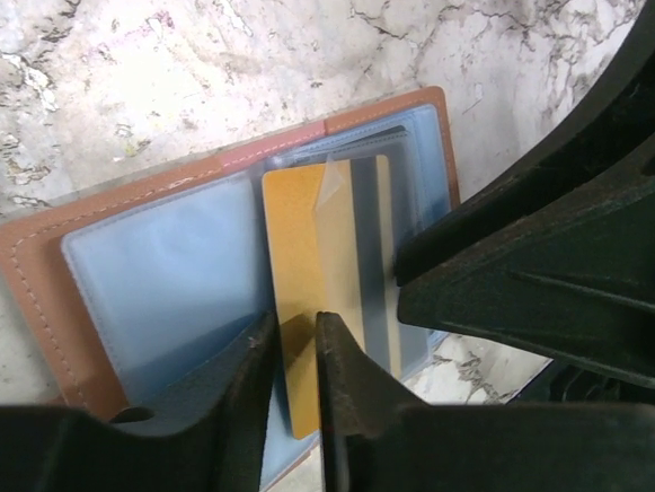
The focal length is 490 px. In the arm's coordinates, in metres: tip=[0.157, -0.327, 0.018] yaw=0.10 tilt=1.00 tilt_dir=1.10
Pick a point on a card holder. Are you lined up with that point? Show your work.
Card holder: at (40, 268)
Going straight down, the gripper lands at: (293, 321)
Offset right in the image: about -0.066 m
Offset up in the image: about 0.021 m
Image right, in the arm's axes = (cos(yaw), sin(yaw)) = (cos(0.10), sin(0.10)) = (0.995, 0.100)
Image up, in the arm's axes = (-sin(yaw), cos(yaw)) = (-0.100, 0.995)
Move = offset right * image right + offset up * image up = -0.066 * (0.995, 0.100) + 0.021 * (-0.100, 0.995) = (-0.068, 0.014) m
Goal = tip + move = (0.157, -0.327) + (-0.068, 0.014) = (0.089, -0.313) m
Distance to move = sqrt((-0.068)^2 + 0.014^2) = 0.069 m
Lined up (within 0.02 m)? 0.069 >= 0.02, so no
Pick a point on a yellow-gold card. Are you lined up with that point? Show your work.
Yellow-gold card: at (309, 244)
Going straight down, the gripper lands at: (293, 321)
Offset right in the image: about 0.004 m
Offset up in the image: about 0.024 m
Image right, in the arm's axes = (cos(yaw), sin(yaw)) = (cos(0.10), sin(0.10)) = (0.995, 0.100)
Image up, in the arm's axes = (-sin(yaw), cos(yaw)) = (-0.100, 0.995)
Move = offset right * image right + offset up * image up = 0.004 * (0.995, 0.100) + 0.024 * (-0.100, 0.995) = (0.002, 0.024) m
Goal = tip + move = (0.157, -0.327) + (0.002, 0.024) = (0.159, -0.303) m
Distance to move = sqrt(0.002^2 + 0.024^2) = 0.024 m
Lined up (within 0.02 m)? 0.024 >= 0.02, so no
